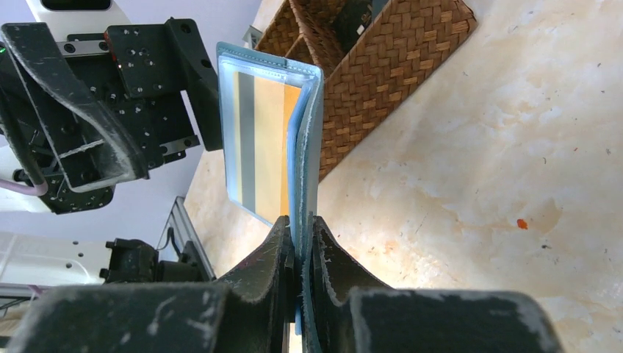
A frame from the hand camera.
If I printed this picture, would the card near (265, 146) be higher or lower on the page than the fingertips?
In the picture, the card near (265, 146) appears higher than the fingertips.
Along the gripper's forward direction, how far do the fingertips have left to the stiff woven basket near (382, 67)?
Looks like 15.7 centimetres.
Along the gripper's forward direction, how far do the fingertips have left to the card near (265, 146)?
Looks like 4.7 centimetres.
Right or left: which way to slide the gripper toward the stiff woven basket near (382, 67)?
Right, judging by the image.
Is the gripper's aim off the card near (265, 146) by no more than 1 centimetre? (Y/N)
N
